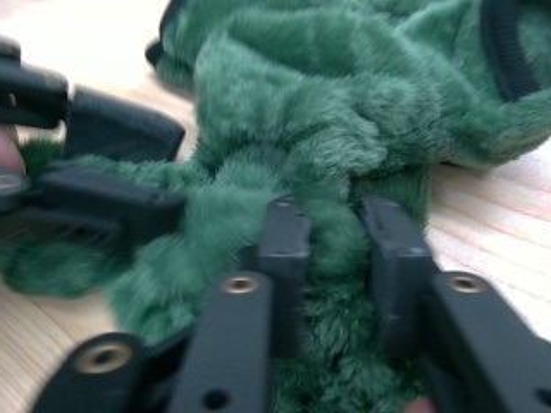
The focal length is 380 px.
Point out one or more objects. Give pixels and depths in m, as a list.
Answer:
- green garment (324, 110): 0.090 m

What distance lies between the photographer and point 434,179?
0.13 meters

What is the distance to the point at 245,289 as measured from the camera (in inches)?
2.66

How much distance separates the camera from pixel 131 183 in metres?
0.11

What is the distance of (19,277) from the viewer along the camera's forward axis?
0.416ft

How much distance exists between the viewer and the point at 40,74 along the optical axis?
13.4cm

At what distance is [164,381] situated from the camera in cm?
6.3

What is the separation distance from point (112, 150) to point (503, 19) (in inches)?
5.23

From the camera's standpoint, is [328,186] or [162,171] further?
[162,171]

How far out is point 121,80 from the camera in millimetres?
196

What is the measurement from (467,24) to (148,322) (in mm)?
111

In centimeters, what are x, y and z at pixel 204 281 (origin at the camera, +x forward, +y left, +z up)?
(9.0, 1.7, -1.8)

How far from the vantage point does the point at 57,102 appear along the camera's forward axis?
13.7cm

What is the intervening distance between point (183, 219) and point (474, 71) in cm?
8.5

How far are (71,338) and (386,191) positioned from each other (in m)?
0.11

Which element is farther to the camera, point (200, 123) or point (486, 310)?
point (200, 123)

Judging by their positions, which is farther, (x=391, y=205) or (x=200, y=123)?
(x=200, y=123)

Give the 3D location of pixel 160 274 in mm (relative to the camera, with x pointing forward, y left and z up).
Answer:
(95, 28, -17)
